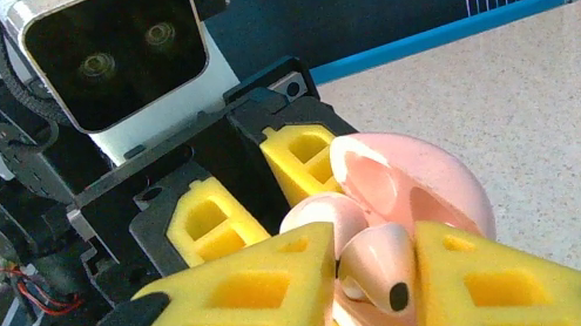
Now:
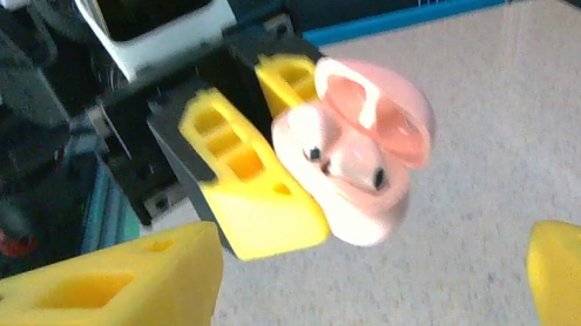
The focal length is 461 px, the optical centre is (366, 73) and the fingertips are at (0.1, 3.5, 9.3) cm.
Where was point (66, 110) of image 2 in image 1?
[72, 192]
